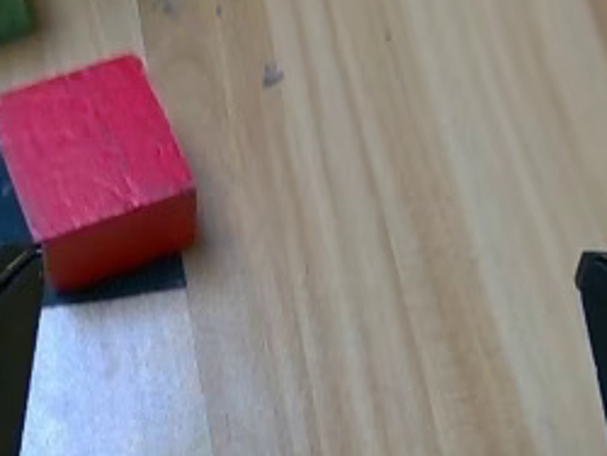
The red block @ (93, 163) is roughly 1.6 inches across.
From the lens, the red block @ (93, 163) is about 8.9 inches away.
